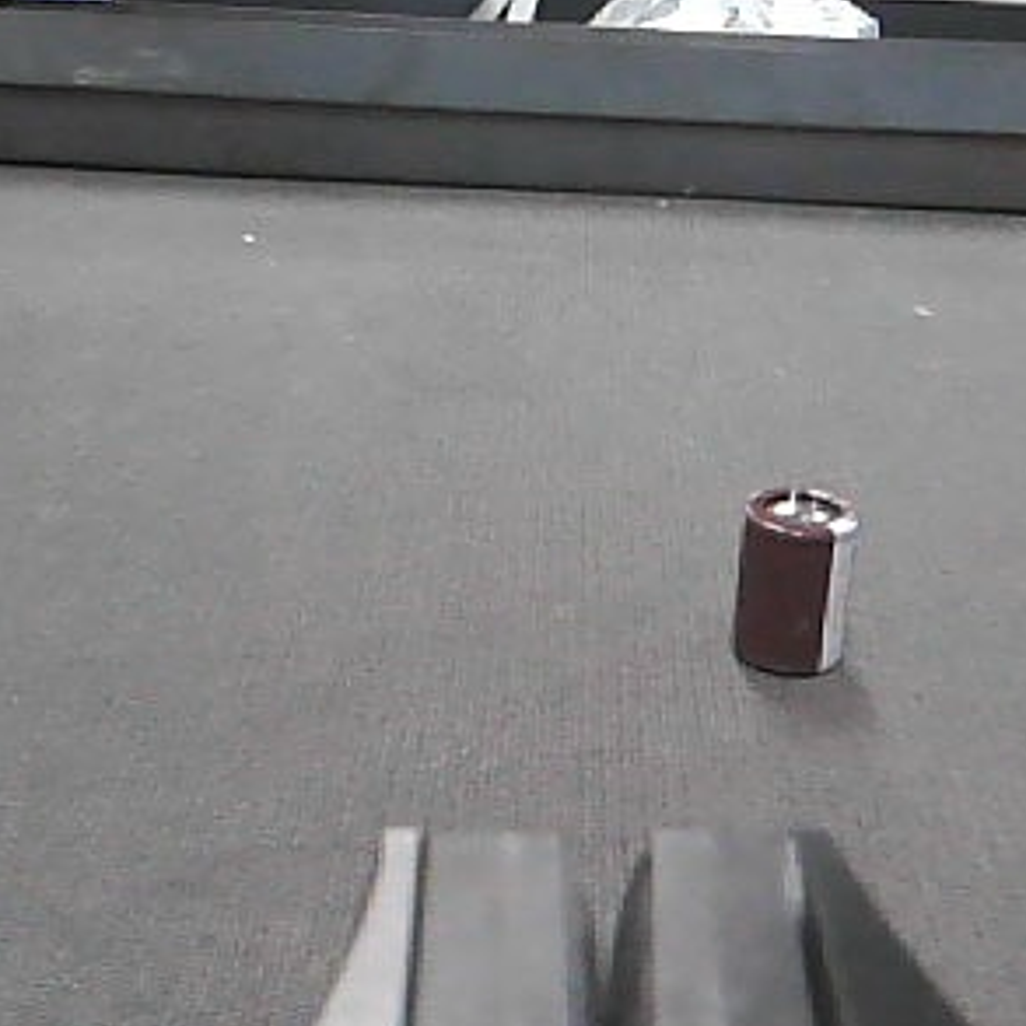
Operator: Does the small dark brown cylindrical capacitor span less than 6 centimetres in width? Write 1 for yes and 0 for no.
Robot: 1
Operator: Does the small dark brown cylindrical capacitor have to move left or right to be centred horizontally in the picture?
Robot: left
